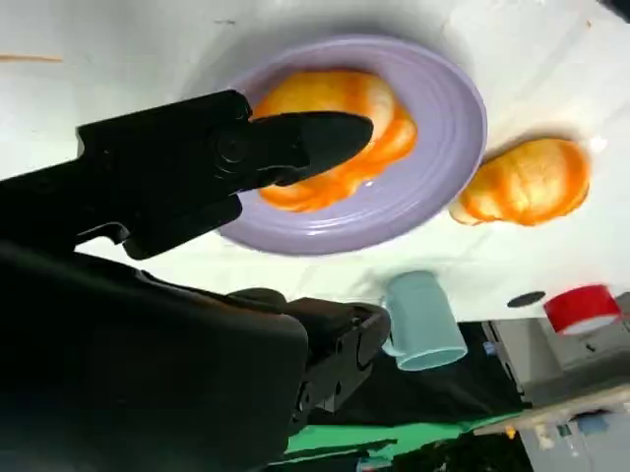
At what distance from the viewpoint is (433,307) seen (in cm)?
43.3

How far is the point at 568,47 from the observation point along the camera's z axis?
22.4 cm

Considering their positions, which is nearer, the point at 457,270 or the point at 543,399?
the point at 457,270

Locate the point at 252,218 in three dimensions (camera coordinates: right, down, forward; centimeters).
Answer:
(-4.9, -1.7, 30.4)

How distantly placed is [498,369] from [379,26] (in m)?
1.070

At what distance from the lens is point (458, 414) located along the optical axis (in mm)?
970

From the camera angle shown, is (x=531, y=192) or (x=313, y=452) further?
(x=313, y=452)

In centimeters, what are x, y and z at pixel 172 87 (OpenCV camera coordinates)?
(-7.8, -8.4, 21.0)

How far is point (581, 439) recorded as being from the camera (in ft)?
6.031

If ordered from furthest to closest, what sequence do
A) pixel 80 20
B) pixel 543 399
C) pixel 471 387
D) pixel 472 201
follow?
pixel 543 399 > pixel 471 387 > pixel 472 201 > pixel 80 20

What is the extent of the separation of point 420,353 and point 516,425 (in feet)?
5.705

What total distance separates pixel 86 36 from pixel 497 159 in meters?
0.271

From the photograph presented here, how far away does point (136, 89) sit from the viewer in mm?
208

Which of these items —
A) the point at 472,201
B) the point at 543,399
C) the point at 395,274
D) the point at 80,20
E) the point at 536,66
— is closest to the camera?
the point at 80,20

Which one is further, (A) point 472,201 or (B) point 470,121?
(A) point 472,201

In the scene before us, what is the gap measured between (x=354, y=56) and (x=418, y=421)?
938 millimetres

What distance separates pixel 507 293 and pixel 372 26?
0.469 metres

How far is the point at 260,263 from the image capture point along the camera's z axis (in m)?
0.386

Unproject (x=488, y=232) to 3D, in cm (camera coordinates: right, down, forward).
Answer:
(17.9, -0.8, 39.6)

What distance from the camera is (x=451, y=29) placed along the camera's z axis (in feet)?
0.674

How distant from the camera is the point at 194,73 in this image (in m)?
0.205

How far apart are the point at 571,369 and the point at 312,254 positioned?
174.7 cm

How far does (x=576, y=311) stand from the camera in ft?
1.859
